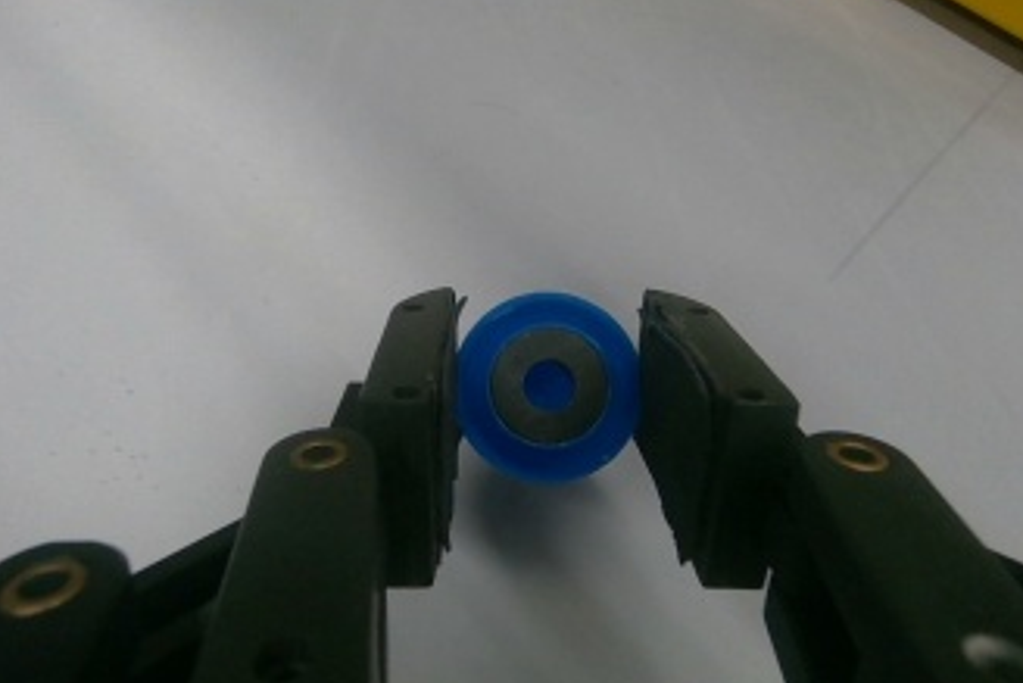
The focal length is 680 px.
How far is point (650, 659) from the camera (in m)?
0.111
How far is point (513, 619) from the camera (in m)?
0.112
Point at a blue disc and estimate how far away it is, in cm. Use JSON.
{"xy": [547, 357], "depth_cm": 8.8}
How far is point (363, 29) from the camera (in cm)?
16.9
